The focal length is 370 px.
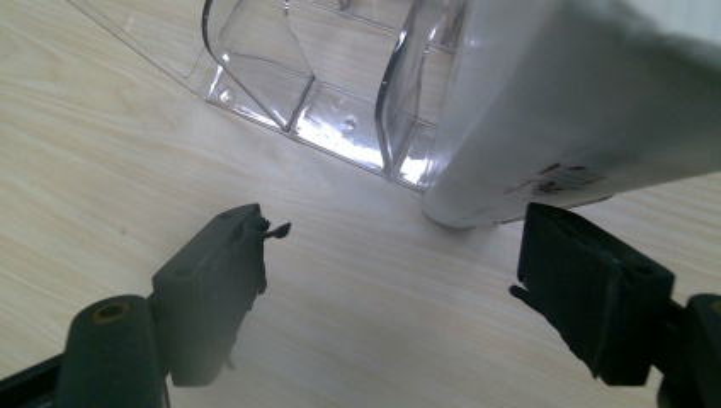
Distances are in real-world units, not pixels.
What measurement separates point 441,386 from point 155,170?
256 millimetres

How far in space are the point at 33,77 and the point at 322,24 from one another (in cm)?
25.1

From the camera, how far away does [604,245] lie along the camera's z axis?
74 millimetres

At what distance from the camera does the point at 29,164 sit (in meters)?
0.300

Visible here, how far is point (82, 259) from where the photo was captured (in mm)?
282

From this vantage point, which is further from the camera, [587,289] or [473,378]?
[473,378]

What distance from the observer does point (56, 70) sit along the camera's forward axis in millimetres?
306

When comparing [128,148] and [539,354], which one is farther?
[128,148]

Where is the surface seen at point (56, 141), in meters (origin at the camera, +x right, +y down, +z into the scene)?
(-0.247, -0.050, 0.299)

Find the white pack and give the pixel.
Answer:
(587, 109)

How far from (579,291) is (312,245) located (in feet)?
0.647

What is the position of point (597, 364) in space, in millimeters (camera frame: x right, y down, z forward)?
(46, 31, 71)

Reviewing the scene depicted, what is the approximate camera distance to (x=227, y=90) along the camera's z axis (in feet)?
0.918

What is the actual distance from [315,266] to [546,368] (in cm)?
15.9

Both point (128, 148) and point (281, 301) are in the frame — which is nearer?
point (281, 301)

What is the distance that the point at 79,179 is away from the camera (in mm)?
291

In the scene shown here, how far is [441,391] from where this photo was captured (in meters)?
0.233

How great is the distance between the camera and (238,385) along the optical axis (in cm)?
25.2
